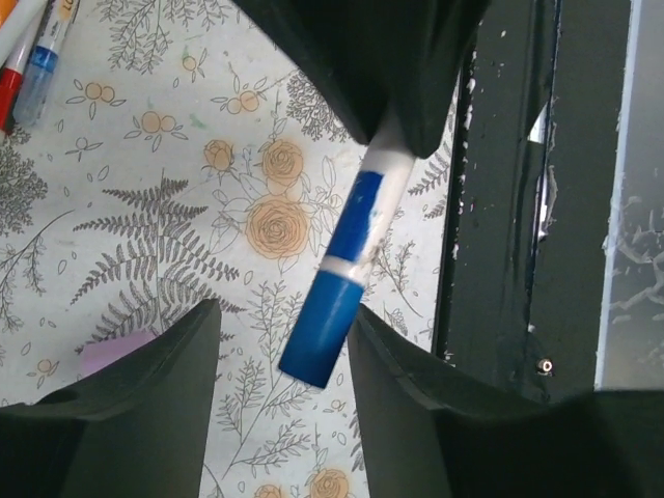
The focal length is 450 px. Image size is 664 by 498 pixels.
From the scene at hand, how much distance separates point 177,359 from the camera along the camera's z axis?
0.297 feet

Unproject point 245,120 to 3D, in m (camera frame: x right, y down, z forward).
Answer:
(-0.054, -0.079, 0.273)

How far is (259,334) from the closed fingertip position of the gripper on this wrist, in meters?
0.14

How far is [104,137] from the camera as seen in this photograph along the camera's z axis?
9.86 inches

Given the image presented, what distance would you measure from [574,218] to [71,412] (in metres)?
0.35

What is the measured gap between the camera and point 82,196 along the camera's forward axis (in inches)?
9.75

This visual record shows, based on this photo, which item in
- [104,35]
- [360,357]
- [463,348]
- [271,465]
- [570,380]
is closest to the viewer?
[360,357]

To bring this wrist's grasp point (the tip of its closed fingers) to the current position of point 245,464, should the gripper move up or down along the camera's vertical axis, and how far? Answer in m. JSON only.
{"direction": "down", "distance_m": 0.116}

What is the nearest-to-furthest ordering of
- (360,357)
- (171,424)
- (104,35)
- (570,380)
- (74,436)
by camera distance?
(74,436), (171,424), (360,357), (104,35), (570,380)

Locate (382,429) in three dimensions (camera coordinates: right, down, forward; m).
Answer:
(0.010, 0.038, 0.095)

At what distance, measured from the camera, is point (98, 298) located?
0.822 feet

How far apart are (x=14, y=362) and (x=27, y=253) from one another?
0.208 ft

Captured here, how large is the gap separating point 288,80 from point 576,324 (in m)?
0.26

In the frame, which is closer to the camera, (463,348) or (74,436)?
(74,436)

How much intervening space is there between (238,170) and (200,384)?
0.18m

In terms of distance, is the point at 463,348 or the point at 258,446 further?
the point at 463,348

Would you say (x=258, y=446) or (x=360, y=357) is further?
(x=258, y=446)

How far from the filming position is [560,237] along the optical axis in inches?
13.02

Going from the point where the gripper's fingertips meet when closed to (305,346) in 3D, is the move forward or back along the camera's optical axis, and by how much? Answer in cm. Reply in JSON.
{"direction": "back", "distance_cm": 2.7}

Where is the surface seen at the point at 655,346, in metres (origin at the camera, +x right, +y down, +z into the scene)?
(0.242, 0.073, 0.355)

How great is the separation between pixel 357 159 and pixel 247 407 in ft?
0.57

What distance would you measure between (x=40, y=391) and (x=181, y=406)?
0.692 feet

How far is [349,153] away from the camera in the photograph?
291 millimetres

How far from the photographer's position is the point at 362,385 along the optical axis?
12.0cm

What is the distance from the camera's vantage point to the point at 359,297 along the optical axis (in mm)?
128

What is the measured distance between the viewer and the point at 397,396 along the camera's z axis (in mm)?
82

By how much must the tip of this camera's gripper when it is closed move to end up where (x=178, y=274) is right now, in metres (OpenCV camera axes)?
(-0.077, -0.005, 0.115)
